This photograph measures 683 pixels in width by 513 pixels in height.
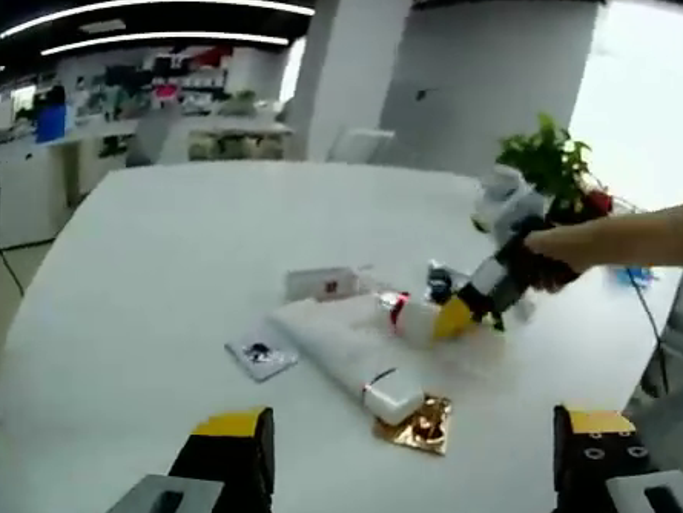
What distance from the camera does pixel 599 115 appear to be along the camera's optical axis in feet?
5.36

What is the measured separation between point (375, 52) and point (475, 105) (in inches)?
39.56

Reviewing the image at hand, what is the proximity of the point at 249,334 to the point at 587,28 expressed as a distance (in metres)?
2.92

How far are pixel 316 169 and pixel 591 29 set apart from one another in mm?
2449

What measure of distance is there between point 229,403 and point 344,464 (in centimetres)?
10.7

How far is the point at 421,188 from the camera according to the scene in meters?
1.08

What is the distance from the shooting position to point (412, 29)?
9.689 feet

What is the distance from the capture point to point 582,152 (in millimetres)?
854

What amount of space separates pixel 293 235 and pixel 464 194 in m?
0.81

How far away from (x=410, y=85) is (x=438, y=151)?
0.86m

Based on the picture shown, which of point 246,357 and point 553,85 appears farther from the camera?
point 553,85

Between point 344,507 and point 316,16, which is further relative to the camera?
point 316,16

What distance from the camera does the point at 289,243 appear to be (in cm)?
52.6

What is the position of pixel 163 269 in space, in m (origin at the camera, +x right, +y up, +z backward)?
(-0.250, -0.015, -0.404)

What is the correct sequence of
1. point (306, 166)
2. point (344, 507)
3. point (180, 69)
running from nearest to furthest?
point (344, 507) → point (306, 166) → point (180, 69)

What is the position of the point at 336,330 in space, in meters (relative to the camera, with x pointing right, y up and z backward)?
(-0.006, -0.080, -0.345)

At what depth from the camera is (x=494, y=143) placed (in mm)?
2409

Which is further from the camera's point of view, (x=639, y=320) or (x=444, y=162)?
(x=444, y=162)

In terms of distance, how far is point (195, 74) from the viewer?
179.70 inches

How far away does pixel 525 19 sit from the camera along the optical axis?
191.2 cm

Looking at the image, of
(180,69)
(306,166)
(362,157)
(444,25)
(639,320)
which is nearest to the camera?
(639,320)

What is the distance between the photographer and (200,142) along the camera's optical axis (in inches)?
156.08

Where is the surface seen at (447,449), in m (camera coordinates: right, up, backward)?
(0.081, -0.158, -0.222)
